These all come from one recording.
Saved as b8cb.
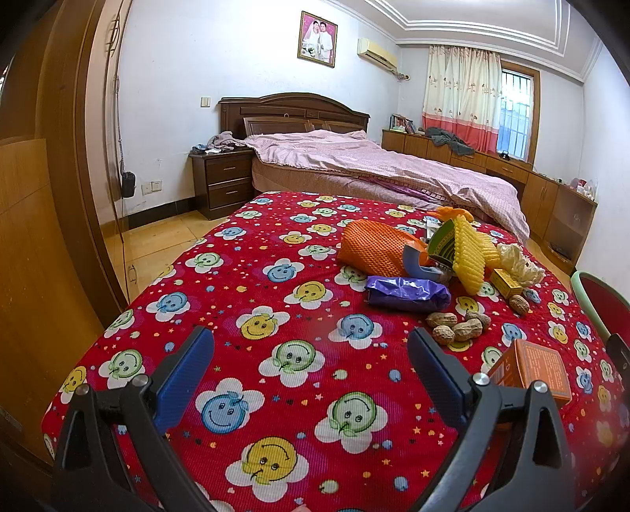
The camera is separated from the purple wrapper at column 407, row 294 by 0.19 metres.
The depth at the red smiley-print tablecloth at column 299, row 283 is 0.23 metres.
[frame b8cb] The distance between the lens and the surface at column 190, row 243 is 1.44 metres.
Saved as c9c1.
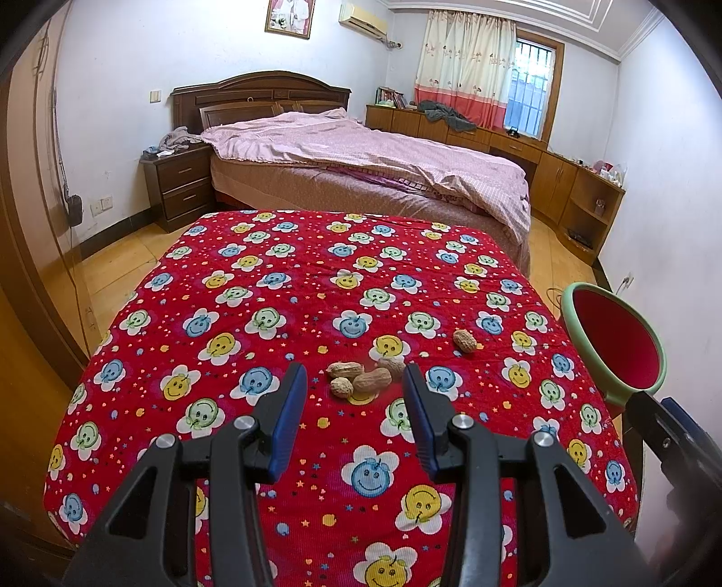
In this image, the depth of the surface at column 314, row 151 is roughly 1.25 metres.
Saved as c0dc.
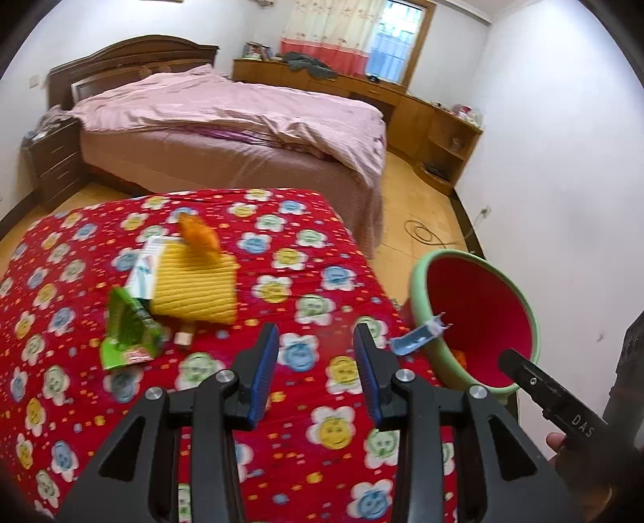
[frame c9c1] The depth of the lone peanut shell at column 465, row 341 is 0.26 metres.
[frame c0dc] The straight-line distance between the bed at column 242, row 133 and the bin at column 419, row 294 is 0.88 metres.
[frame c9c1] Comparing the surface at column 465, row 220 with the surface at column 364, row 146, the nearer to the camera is the surface at column 465, row 220.
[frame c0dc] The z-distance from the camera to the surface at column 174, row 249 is 0.21 metres.
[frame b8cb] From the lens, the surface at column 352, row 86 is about 2.55 metres away.
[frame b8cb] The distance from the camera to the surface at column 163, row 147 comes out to 1.53 metres.
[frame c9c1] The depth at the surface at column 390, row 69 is 2.94 metres.
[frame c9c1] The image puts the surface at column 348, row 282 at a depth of 0.33 metres.
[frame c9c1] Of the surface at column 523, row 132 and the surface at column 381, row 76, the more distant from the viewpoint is the surface at column 381, row 76.
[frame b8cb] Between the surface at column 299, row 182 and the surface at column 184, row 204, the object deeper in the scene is the surface at column 184, row 204.
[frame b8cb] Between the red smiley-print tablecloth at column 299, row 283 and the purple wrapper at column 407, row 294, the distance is 0.10 metres.
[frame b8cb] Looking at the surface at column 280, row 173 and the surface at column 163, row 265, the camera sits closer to the surface at column 163, row 265.
